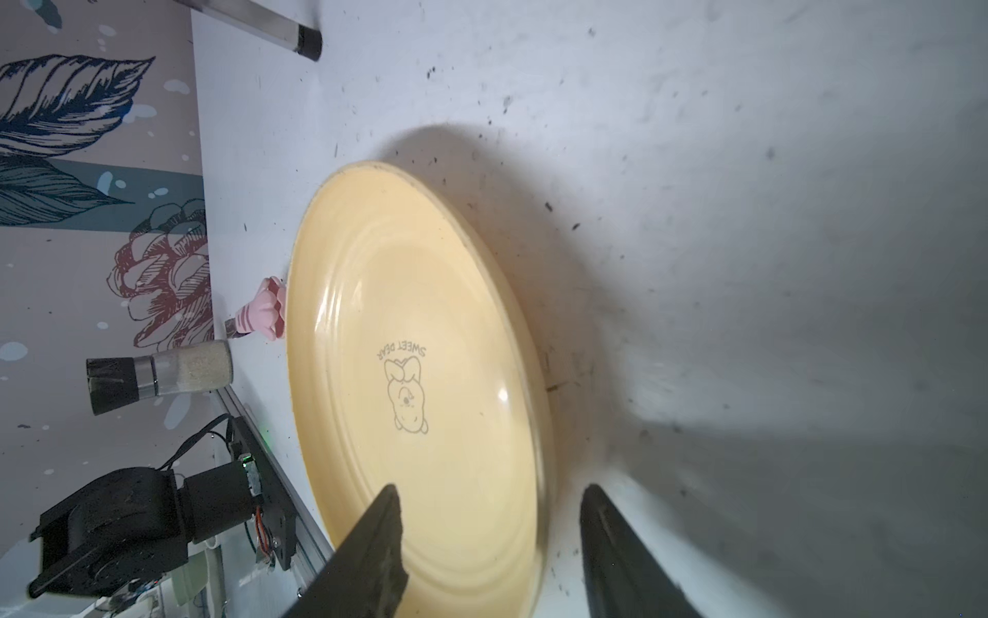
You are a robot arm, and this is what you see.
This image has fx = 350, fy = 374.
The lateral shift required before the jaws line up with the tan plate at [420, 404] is 3 cm left.
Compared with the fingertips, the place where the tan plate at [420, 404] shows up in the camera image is higher.
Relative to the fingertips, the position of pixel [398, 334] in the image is higher.
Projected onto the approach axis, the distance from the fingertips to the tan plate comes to 6 cm.
